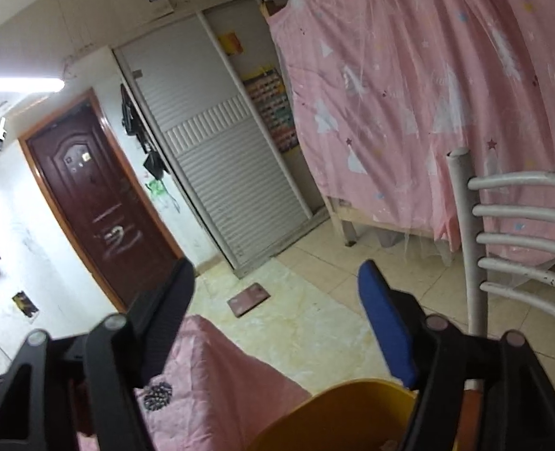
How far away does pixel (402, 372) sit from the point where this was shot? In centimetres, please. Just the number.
7.3
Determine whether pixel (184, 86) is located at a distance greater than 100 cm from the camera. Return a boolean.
true
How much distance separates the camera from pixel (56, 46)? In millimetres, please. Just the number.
1389
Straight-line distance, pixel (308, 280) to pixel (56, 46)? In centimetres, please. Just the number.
248.7
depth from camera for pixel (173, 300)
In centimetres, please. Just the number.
9.8
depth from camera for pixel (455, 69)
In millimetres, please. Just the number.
716
